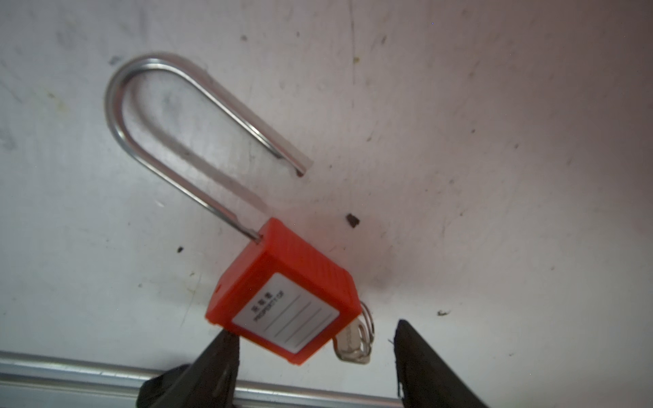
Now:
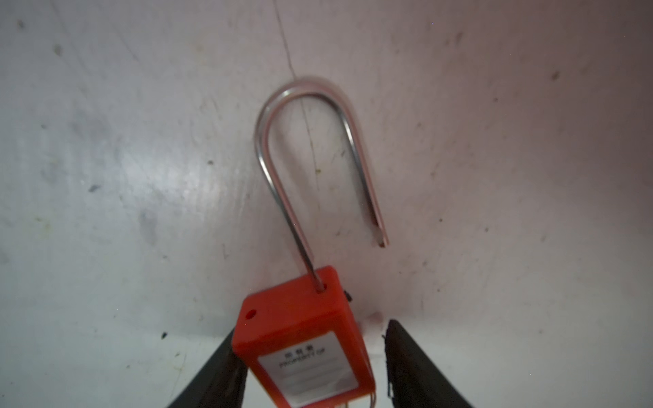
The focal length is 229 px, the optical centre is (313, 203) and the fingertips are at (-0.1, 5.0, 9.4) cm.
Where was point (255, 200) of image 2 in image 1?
[288, 90]
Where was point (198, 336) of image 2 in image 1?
[215, 252]
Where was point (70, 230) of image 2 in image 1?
[86, 112]
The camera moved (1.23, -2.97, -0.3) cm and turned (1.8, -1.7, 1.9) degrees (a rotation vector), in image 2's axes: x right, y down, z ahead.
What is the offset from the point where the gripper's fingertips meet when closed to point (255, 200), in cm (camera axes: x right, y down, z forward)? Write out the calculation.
Match in image 1: (288, 90)
Lens distortion: small
With the camera's turn undone = (288, 90) rotated by (-1.8, 1.7, -1.9) degrees = (292, 100)
Disparity in y = 100 - 200 = -100 px
Pixels from centre = 100 - 203 = -103 px
Depth = (focal length · move down - pixels from centre · move ahead) / disparity = (229 · (-2.97) - (-103) · (-0.3)) / (-100) = (-680.13 - 30.9) / (-100) = -711.03 / (-100) = 7.1 cm
Right of the camera = (x - centre x) · depth / focal length = (255 - 313) · 7.1 / 229 = -1.8 cm
Down from the camera = (y - centre y) · depth / focal length = (200 - 203) · 7.1 / 229 = -0.1 cm
From the fingertips = (right, down, depth) - fingertips = (-1.8, -0.1, 7.1) - (-0.1, 5.0, 9.4) = (-1.7, -5.1, -2.3) cm
Between the fingers? no
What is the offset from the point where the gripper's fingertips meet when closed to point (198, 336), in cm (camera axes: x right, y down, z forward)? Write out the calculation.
Match in image 1: (215, 252)
Lens distortion: small, but non-square pixels can throw off triangulation
Estimated depth ≈ 9.8 cm
Right of the camera ≈ -4.9 cm
Down from the camera ≈ 5.3 cm
From the fingertips = (right, down, depth) - fingertips = (-4.9, 5.3, 9.8) - (-0.1, 5.0, 9.4) = (-4.8, 0.3, 0.4) cm
Between the fingers? maybe
